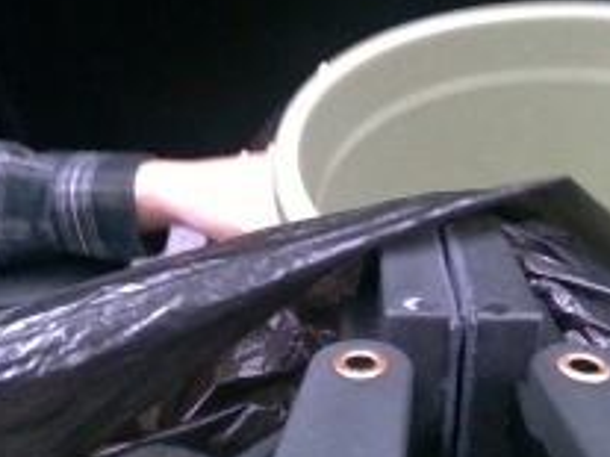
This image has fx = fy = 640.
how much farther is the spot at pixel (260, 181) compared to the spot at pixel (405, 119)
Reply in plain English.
The difference in camera distance, the spot at pixel (260, 181) minus the spot at pixel (405, 119), is 16.9 cm.

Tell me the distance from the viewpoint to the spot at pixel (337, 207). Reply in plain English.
Measured from the camera, the spot at pixel (337, 207) is 25.1 cm away.

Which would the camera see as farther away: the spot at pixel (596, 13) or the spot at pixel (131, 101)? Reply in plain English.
Out of the spot at pixel (596, 13) and the spot at pixel (131, 101), the one further from the camera is the spot at pixel (131, 101).

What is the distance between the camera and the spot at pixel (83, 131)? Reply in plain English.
The range from the camera to the spot at pixel (83, 131) is 137.1 cm.

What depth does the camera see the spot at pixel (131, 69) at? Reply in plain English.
The depth of the spot at pixel (131, 69) is 127.5 cm.

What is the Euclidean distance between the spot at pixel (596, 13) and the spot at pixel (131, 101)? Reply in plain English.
The real-world distance between the spot at pixel (596, 13) and the spot at pixel (131, 101) is approximately 115.8 cm.

